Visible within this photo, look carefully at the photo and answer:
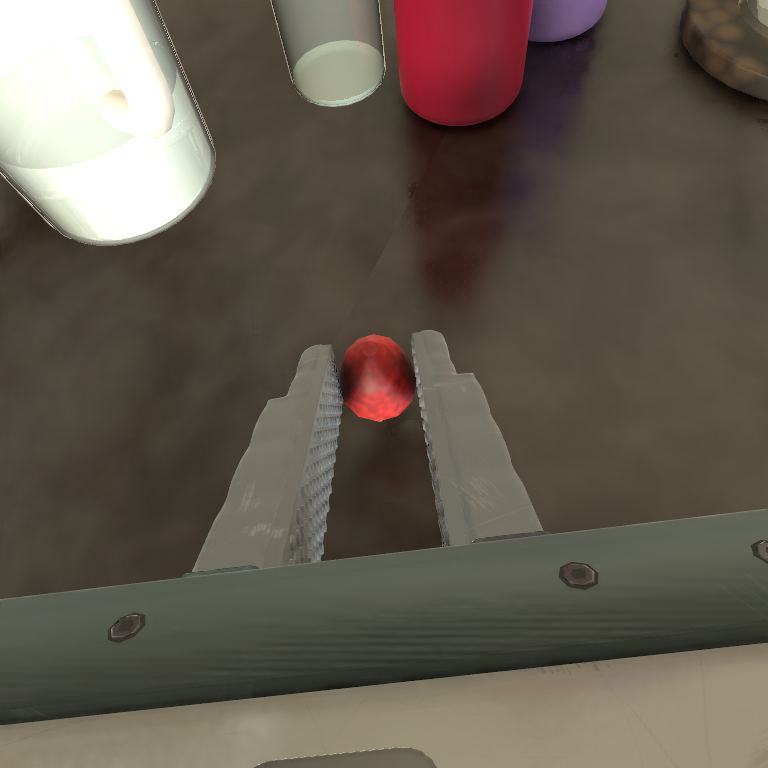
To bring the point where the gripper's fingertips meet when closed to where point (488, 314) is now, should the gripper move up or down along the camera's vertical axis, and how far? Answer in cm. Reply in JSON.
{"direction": "up", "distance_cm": 2.7}

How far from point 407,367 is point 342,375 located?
0.024m

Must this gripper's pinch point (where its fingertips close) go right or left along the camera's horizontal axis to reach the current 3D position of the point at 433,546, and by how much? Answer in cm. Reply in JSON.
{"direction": "right", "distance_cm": 2.2}

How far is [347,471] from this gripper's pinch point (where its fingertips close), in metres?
0.053

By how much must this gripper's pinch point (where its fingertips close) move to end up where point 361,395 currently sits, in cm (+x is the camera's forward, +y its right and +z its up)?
(-1.5, -0.5, -1.0)

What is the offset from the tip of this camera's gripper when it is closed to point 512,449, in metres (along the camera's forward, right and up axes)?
(0.025, 0.057, -0.034)

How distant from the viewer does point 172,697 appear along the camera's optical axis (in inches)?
2.46

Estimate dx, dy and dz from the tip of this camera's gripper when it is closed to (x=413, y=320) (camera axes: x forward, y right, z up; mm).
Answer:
(58, 17, 24)

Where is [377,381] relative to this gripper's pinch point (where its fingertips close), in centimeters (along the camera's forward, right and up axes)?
(-1.9, 0.1, -0.5)

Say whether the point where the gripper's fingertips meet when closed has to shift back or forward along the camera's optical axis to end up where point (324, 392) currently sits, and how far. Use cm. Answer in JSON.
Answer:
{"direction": "back", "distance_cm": 4.1}

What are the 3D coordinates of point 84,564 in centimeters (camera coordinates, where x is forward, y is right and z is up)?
(22.9, -12.4, -7.5)

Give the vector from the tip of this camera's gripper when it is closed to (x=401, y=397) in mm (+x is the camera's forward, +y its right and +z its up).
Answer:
(-9, 9, -11)

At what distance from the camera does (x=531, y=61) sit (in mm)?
341

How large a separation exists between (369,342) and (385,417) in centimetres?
3.0

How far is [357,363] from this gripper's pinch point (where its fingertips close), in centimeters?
2.0

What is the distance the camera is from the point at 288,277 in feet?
0.935

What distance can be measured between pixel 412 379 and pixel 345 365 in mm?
26

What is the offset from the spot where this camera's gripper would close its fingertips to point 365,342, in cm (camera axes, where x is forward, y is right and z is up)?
(-2.0, -0.3, 0.8)

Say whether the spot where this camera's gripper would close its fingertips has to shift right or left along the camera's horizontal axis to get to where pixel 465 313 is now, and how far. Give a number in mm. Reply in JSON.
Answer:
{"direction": "right", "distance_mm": 42}

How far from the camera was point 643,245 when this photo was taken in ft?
0.894
